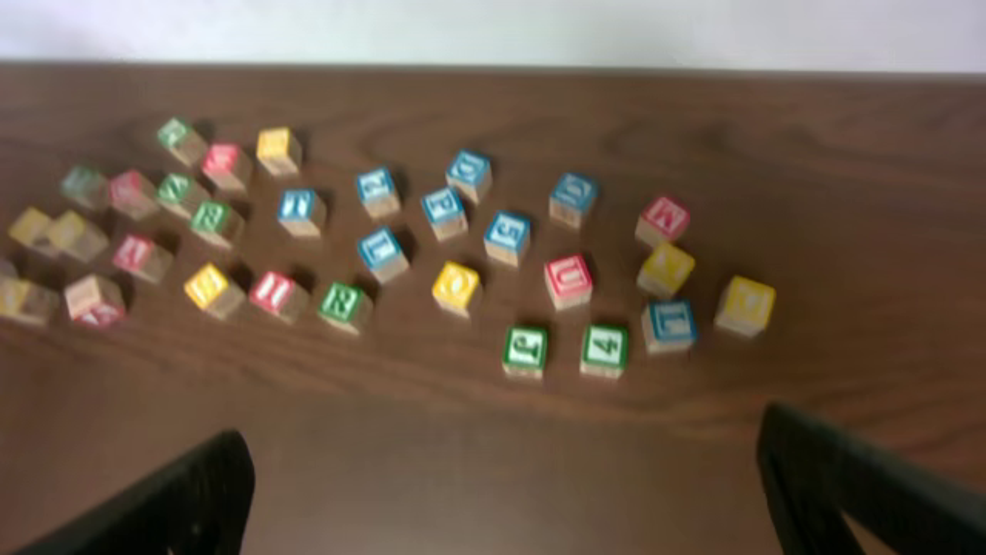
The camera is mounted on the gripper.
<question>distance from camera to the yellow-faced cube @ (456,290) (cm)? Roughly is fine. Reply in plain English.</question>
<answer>From the viewpoint of this photo, the yellow-faced cube @ (456,290) is 40 cm away.</answer>
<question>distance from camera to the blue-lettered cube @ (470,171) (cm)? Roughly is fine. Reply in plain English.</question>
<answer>From the viewpoint of this photo, the blue-lettered cube @ (470,171) is 44 cm away.</answer>
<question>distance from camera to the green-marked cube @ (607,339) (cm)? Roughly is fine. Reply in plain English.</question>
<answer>From the viewpoint of this photo, the green-marked cube @ (607,339) is 37 cm away.</answer>
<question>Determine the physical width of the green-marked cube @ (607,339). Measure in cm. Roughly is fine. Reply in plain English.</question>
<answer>The width of the green-marked cube @ (607,339) is 3 cm.</answer>
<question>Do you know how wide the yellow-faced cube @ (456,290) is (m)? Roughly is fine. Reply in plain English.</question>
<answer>The yellow-faced cube @ (456,290) has a width of 0.04 m.</answer>
